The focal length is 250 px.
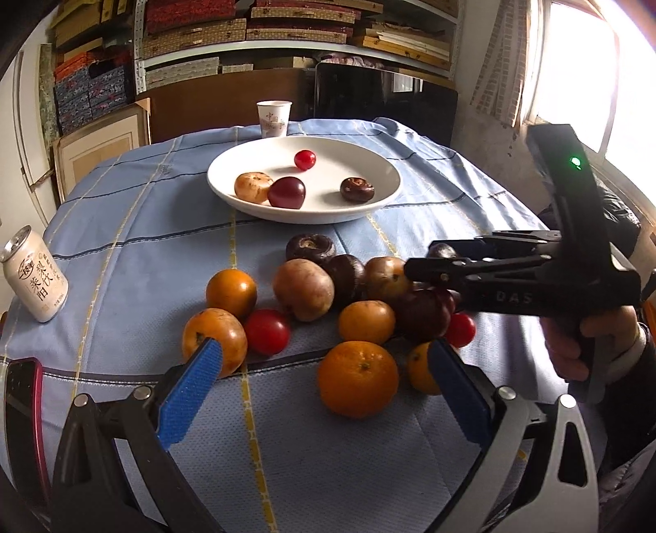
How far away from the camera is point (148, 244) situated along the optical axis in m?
0.228

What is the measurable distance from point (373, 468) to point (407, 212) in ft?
0.939

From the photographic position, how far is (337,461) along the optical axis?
114 millimetres

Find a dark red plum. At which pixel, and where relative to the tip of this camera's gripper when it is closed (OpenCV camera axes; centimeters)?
(286, 192), offset (-3.8, -11.2, 11.3)

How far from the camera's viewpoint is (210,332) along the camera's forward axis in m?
0.134

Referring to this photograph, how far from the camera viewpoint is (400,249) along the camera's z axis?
25.5 cm

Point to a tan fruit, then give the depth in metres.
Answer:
(252, 187), 0.247 metres

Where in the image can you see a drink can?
(34,281)

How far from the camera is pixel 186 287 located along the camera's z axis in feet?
0.642

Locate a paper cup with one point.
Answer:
[274, 117]

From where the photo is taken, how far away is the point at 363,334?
5.99 inches

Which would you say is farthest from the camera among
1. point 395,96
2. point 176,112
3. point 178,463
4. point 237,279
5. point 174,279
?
point 395,96

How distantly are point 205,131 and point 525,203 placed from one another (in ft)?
5.147

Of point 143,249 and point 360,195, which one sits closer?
point 143,249

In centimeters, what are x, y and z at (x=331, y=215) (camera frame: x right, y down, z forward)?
(0.7, -5.1, 23.0)

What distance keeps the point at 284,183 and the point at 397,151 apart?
355 mm

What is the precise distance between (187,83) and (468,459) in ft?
4.853

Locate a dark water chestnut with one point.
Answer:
[357,189]

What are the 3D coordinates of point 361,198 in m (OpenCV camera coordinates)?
(0.044, -0.085, 0.286)

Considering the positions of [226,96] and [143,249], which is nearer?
[143,249]

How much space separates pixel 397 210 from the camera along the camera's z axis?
1.014 ft

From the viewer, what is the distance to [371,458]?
11.5 centimetres

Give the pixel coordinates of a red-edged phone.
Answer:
(20, 405)
